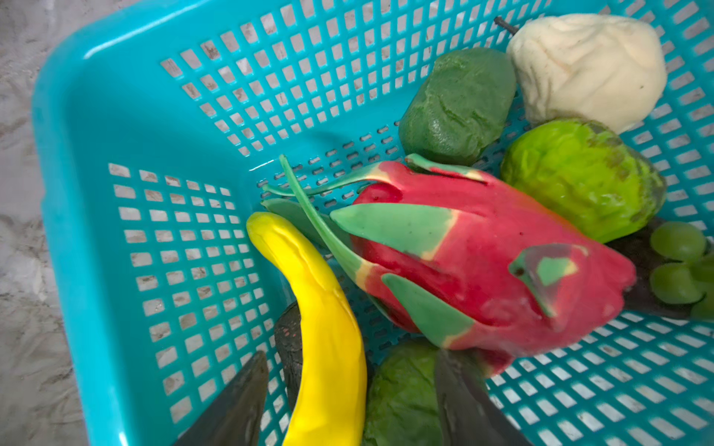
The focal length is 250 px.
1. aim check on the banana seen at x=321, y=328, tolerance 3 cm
yes
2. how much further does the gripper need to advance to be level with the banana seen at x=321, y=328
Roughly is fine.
0.03 m
